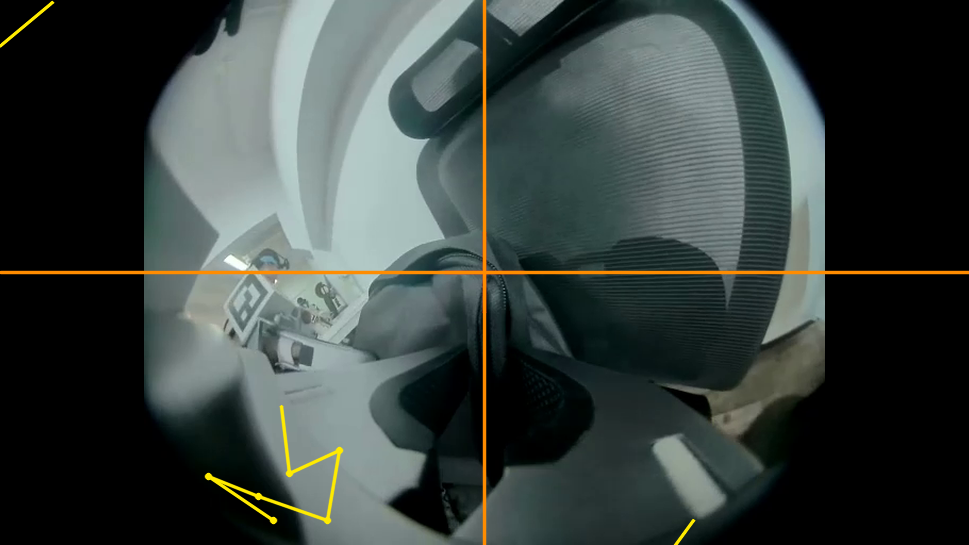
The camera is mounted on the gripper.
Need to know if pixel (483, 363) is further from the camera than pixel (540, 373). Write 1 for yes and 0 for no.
1
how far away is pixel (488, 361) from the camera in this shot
Approximately 0.09 metres
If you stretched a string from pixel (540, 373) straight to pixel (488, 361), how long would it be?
Approximately 0.04 metres
